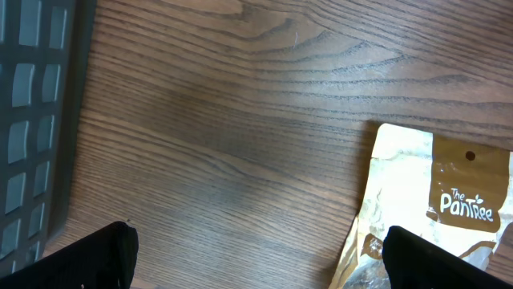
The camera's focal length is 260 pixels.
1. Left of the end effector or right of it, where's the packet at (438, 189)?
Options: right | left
right
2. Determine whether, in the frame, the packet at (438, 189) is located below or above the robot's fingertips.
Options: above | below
above
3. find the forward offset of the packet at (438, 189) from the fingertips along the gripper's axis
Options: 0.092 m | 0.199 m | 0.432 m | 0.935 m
0.092 m
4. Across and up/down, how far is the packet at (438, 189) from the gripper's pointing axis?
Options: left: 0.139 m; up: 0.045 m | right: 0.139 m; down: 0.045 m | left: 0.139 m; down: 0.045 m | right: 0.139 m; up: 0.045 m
right: 0.139 m; down: 0.045 m
